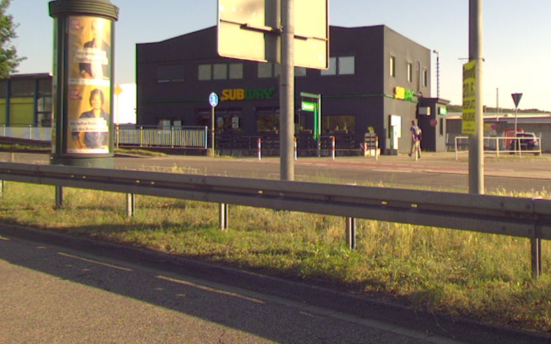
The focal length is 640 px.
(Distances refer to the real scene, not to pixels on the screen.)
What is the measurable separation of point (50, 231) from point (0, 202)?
11.9ft

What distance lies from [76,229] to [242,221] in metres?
2.15

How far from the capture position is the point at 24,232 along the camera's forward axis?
29.9 feet

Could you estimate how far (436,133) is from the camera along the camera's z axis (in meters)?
42.4

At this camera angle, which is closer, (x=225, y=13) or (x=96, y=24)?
(x=225, y=13)

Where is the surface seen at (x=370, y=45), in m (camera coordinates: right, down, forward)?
(5.52, -7.10, 36.29)

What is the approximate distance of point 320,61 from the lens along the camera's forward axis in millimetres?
11094

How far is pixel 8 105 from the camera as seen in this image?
5674 centimetres

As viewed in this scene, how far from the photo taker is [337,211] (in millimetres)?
6071

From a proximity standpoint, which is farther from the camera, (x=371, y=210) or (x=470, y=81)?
(x=470, y=81)

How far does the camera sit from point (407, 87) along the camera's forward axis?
1587 inches

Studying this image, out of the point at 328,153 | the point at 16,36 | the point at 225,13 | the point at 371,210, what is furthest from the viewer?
the point at 16,36

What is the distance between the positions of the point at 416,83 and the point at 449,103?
11.5 ft

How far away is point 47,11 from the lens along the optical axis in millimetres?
16923

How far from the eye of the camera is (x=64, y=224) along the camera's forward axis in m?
9.12

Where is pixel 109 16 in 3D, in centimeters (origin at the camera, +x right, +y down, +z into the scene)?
(-425, -393, 1691)

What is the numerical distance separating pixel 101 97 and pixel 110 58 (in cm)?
104

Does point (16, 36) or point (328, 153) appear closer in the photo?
point (328, 153)

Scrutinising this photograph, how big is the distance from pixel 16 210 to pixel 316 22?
5674 millimetres

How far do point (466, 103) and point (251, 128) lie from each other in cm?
3282

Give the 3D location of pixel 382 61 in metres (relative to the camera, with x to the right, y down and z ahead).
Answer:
(6.17, -6.17, 36.11)

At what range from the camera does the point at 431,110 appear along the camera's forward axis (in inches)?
1674

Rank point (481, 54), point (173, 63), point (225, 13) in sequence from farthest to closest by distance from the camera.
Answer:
point (173, 63), point (225, 13), point (481, 54)
